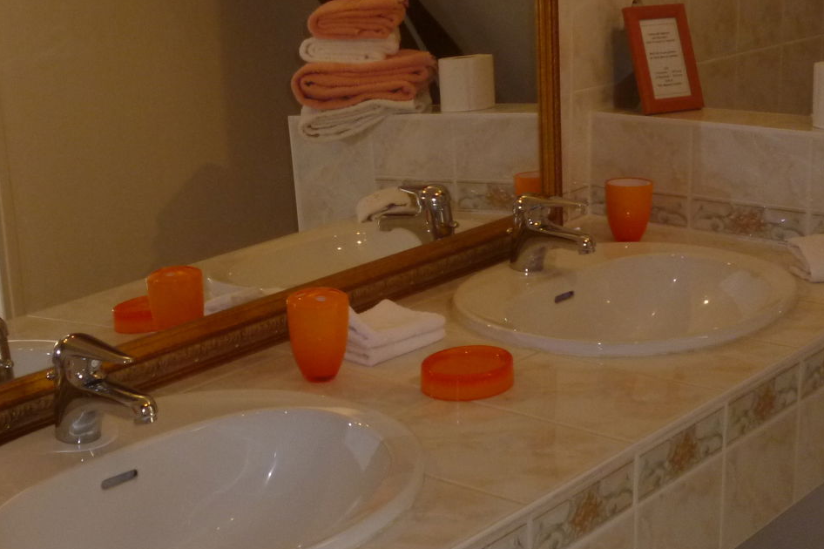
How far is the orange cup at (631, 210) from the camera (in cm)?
235.6
